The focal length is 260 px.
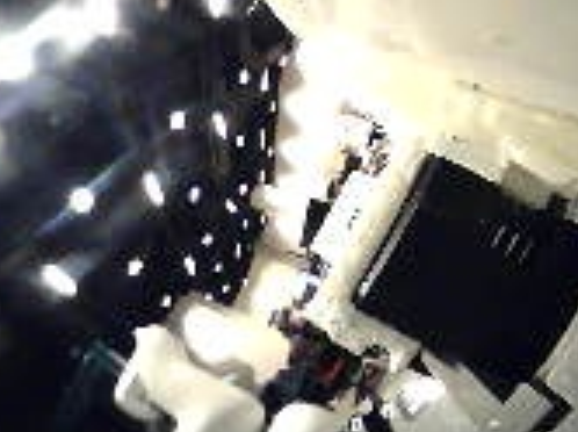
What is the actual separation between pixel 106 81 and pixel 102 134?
631 millimetres

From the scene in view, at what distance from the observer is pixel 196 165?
458.3cm

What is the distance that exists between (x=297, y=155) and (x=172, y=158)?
3099mm

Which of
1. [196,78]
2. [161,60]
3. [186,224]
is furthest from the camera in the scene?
[186,224]

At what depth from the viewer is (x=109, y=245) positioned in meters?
3.61

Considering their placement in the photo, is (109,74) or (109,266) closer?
(109,74)

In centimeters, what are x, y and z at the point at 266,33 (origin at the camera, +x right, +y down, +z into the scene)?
(-54.9, -340.8, 424.4)

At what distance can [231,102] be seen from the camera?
449.8 cm

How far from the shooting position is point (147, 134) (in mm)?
3388

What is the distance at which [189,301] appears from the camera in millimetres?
5826

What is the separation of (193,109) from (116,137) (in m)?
1.33

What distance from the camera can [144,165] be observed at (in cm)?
360.2

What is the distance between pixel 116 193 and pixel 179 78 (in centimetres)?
181.7

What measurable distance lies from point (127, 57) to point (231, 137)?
268.9 cm

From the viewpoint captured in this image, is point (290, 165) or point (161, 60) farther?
point (290, 165)

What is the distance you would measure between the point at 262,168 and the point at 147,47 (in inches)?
171.58

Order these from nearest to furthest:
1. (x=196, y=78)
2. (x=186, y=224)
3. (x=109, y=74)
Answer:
1. (x=109, y=74)
2. (x=196, y=78)
3. (x=186, y=224)

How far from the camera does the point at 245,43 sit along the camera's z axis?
3.94m

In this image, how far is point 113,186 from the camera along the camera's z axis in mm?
3278

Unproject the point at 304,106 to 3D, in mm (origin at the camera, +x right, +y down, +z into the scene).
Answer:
(313, -2432, 5581)

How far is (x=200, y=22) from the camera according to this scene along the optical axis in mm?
2989

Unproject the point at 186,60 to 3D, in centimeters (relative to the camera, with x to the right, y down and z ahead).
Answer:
(-153.7, -205.7, 320.4)

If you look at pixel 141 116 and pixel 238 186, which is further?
pixel 238 186
